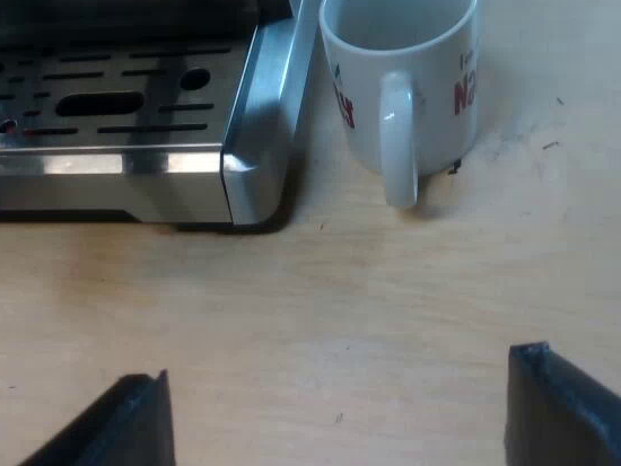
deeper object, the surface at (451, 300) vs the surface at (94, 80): the surface at (94, 80)
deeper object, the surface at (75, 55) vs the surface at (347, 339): the surface at (75, 55)
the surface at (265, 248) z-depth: 40.1 centimeters
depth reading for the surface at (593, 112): 41.2 centimeters
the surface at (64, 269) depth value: 42.2 centimeters
